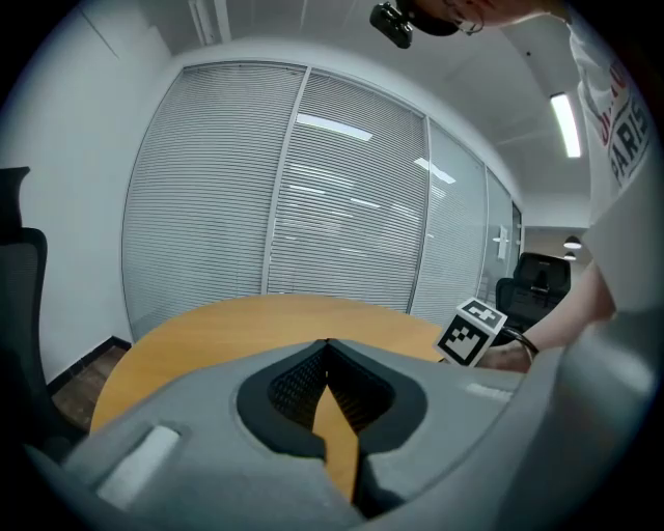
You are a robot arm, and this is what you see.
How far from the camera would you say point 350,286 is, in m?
Somewhere near 1.015 metres.
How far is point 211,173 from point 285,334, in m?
Just about 0.964 metres.
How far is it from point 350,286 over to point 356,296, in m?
My estimate is 0.085 metres.
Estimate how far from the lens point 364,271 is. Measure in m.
It's 1.029 metres away.
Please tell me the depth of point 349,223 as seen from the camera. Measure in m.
The depth is 0.956 metres.
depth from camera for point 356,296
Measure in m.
I'd say 1.038 metres.
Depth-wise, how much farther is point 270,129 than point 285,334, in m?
Just about 0.320 metres.
